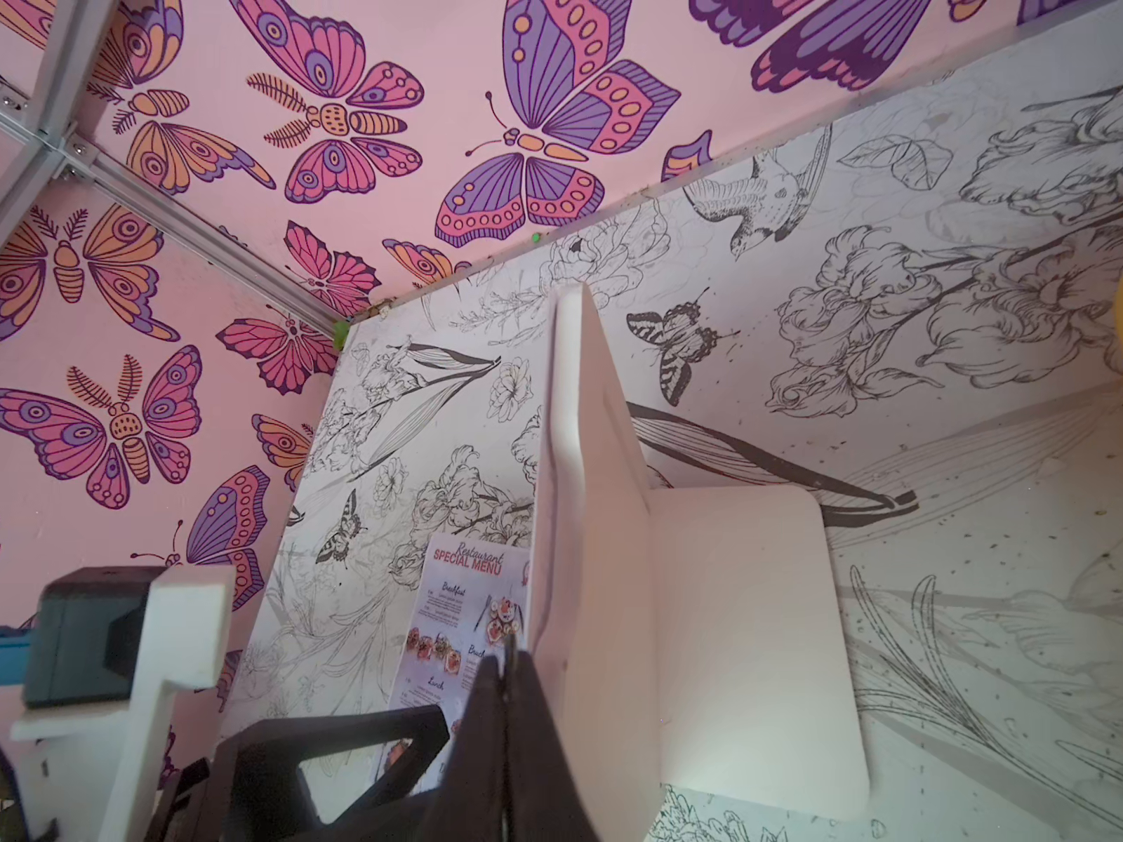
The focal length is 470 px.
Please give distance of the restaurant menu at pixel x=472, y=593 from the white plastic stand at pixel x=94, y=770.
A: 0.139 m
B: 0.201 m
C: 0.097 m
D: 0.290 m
D

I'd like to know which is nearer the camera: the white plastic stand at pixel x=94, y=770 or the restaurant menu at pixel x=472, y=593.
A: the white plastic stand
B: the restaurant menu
A

